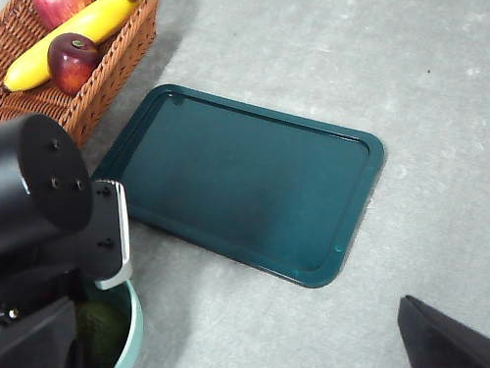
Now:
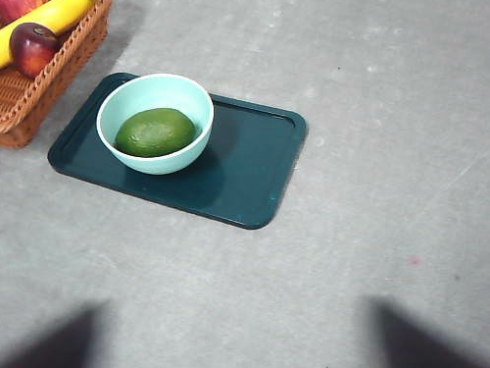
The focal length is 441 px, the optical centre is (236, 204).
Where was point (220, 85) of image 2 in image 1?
[280, 97]
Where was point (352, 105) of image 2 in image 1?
[445, 122]
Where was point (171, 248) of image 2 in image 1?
[215, 307]
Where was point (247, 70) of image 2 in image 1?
[313, 76]
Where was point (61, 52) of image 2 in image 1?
[100, 68]
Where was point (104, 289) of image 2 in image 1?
[141, 353]
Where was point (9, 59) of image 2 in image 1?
[48, 75]
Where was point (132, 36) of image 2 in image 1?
[183, 37]
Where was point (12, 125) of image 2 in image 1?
hidden
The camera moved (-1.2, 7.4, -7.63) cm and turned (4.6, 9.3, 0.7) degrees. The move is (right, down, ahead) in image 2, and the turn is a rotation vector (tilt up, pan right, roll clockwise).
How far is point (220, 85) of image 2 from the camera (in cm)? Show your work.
Same point in image 1: (280, 97)
Lens distortion: small
With the camera's turn undone = (280, 97) rotated by (-4.6, -9.3, -0.7) degrees = (207, 134)
Shift in y = 134 − 85 = 49 px
Pixels from centre = 134 − 204 = -70 px
Depth = (focal length × move down − pixels from centre × move ahead) ÷ shift = (441 × 7.4 − (-70) × (-7.63)) ÷ 49 = (3263.4 − 534.1) ÷ 49 = 2729.3 ÷ 49 = 55.7 cm
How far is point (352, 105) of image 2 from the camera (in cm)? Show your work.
Same point in image 1: (445, 122)
Lens distortion: small
With the camera's turn undone = (445, 122) rotated by (-4.6, -9.3, -0.7) degrees = (360, 160)
Shift in y = 160 − 105 = 55 px
Pixels from centre = 160 − 204 = -44 px
Depth = (focal length × move down − pixels from centre × move ahead) ÷ shift = (441 × 7.4 − (-44) × (-7.63)) ÷ 55 = (3263.4 − 335.72) ÷ 55 = 2927.68 ÷ 55 = 53.2 cm
